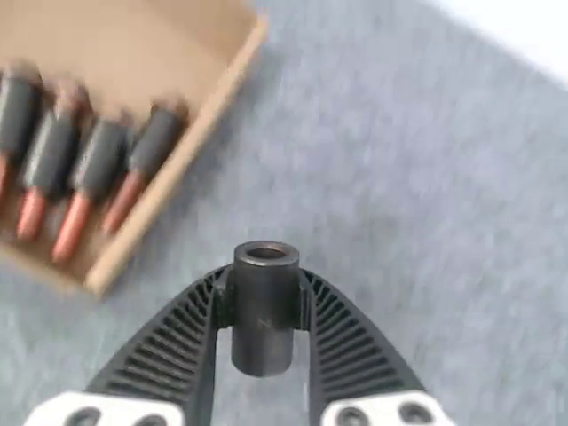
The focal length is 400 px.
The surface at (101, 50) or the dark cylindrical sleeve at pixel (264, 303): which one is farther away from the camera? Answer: That would be the surface at (101, 50).
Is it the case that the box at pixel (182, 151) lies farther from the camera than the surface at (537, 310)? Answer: nope
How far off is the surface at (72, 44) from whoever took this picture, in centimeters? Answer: Somewhere near 22 centimeters.
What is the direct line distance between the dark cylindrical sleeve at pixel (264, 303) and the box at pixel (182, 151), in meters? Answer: approx 0.10 meters
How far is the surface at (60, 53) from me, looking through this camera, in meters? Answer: Somewhere near 0.21 meters.
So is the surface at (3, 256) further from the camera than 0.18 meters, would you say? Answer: nope
